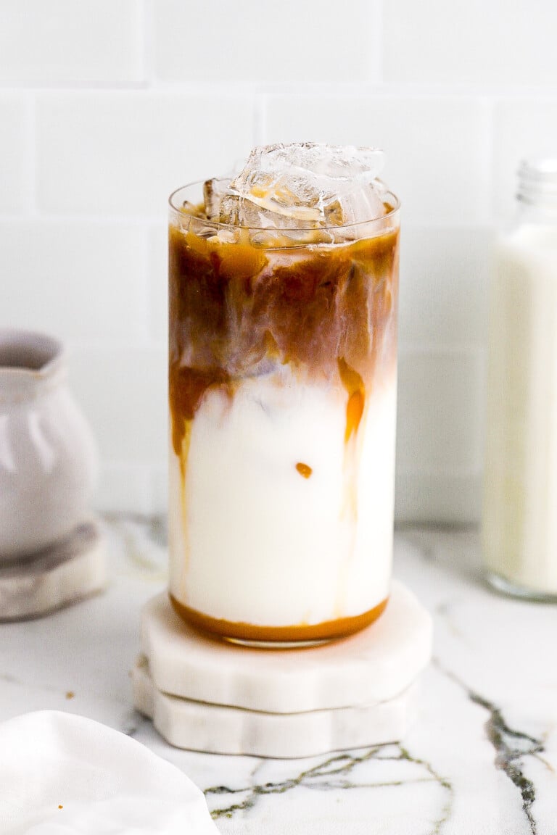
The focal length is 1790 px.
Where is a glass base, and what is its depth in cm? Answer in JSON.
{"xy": [279, 633], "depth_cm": 59.7}
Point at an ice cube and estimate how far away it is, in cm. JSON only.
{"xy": [312, 185], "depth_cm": 57.6}
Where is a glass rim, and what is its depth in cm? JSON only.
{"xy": [281, 228], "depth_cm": 56.6}
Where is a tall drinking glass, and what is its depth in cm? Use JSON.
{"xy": [282, 424], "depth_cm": 57.6}
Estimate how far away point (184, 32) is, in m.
0.711
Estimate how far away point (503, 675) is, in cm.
64.6
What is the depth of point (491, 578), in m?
0.718
